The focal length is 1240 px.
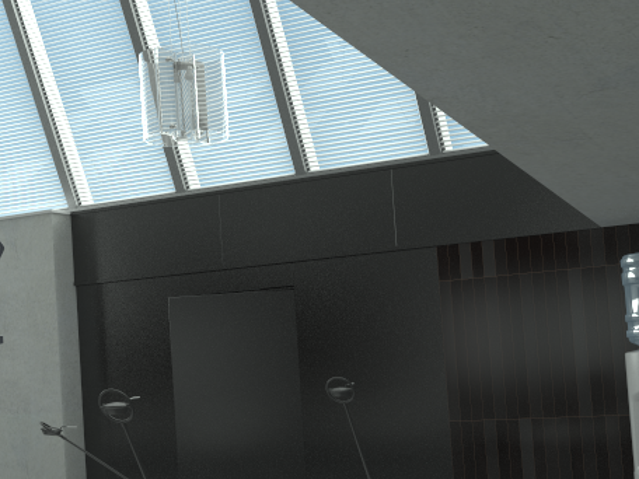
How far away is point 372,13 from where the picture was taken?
4.50 m

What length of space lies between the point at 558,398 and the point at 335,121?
2.32 meters

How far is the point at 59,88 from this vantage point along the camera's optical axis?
29.7 feet

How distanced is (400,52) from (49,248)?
16.2 ft

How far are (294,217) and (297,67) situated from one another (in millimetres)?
982

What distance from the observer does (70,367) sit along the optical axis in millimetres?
9109

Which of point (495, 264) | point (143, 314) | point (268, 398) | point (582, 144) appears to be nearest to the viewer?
point (582, 144)

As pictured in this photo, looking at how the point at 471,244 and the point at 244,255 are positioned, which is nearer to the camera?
the point at 471,244

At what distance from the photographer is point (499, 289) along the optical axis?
7.54 metres

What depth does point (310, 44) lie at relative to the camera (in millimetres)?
8091

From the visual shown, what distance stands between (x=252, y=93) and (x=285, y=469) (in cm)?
252

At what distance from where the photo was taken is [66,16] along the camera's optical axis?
29.2 ft

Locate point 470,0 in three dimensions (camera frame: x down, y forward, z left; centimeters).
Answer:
(-83, 437, -53)

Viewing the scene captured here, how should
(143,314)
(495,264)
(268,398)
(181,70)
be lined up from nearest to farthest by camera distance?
1. (181,70)
2. (495,264)
3. (268,398)
4. (143,314)

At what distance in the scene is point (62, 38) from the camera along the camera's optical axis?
8.97m

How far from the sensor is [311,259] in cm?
823

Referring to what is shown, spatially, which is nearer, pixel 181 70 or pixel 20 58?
pixel 181 70

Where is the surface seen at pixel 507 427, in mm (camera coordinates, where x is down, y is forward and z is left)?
(1142, 7448, -1142)

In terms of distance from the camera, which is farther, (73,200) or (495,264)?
(73,200)

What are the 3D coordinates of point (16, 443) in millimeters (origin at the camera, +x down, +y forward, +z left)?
(1507, 9174, 2237)

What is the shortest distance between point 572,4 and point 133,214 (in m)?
5.18

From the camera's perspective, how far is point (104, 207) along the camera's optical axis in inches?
360

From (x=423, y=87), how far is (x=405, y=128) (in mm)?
2763
